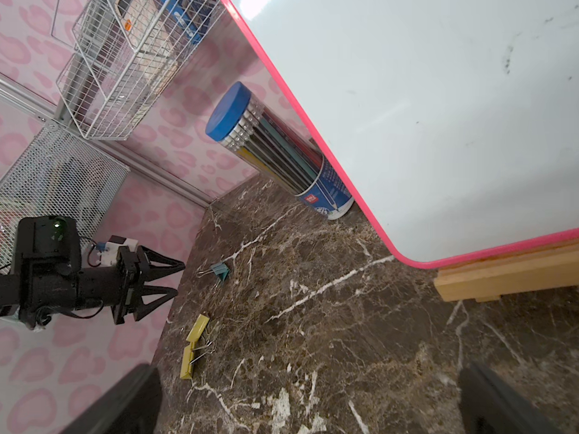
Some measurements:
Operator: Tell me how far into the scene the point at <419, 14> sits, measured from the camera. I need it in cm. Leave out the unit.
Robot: 15.6
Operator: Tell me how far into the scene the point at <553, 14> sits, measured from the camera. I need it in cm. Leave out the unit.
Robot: 13.2
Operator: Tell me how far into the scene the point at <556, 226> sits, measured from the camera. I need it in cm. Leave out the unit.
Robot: 18.2
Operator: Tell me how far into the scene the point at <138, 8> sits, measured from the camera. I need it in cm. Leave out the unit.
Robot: 43.0
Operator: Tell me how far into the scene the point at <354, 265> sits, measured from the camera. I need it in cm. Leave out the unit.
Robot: 37.9
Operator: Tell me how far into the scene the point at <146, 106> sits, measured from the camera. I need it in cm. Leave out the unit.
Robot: 49.6
